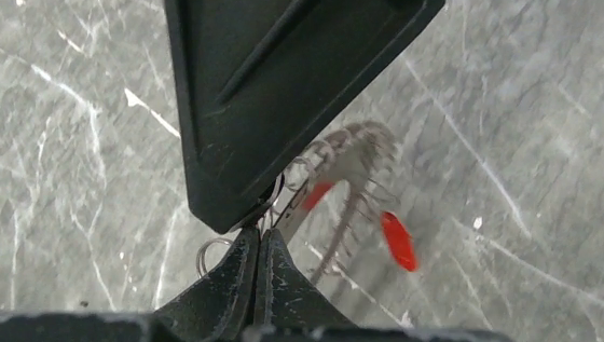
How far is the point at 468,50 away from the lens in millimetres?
356

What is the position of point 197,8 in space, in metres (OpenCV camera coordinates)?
(-0.025, -0.039, 0.111)

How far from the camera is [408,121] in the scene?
1.138 ft

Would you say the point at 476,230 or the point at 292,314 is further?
the point at 476,230

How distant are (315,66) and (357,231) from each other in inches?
8.95

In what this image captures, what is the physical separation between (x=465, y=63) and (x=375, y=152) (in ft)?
0.316

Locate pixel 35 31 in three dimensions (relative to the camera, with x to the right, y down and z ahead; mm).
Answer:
(-266, -138, 453)

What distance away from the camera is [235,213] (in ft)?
0.417

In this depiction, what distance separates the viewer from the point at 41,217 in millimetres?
383

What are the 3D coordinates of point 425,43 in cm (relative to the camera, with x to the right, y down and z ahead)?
(9.5, -9.8, 36.5)

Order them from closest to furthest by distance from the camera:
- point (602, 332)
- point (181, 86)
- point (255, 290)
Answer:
point (255, 290) → point (181, 86) → point (602, 332)

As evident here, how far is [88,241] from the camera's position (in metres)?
0.367

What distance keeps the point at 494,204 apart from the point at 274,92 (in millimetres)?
245

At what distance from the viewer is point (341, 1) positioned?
0.110 m

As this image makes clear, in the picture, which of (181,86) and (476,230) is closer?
(181,86)

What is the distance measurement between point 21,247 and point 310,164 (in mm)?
254

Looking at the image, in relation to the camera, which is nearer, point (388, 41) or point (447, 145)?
point (388, 41)

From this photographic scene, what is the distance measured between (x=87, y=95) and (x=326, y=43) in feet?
1.192

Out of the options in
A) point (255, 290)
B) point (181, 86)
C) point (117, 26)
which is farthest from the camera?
point (117, 26)

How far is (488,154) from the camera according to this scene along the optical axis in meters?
0.328

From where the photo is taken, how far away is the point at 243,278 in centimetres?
9.7

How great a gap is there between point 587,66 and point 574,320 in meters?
0.175

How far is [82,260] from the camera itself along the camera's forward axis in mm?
362
